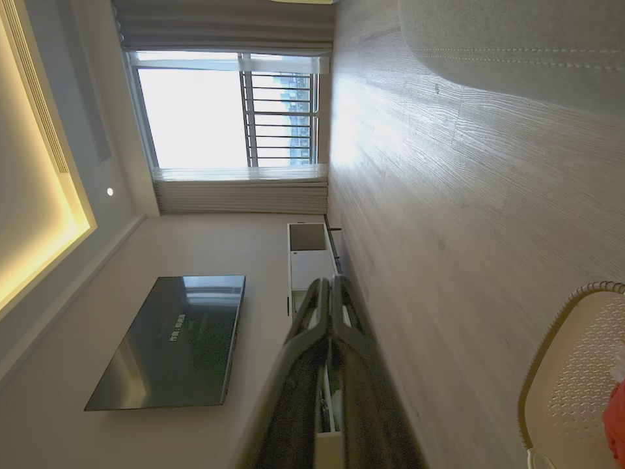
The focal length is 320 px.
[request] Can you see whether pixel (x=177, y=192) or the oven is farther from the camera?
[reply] Not found.
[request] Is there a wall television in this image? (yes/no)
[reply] Yes.
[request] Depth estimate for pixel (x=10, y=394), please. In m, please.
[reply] 1.83 metres.
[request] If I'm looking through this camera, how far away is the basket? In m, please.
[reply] 0.41 metres.
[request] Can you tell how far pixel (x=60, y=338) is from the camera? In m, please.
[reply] 2.17 metres.
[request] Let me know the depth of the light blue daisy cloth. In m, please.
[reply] Not found.
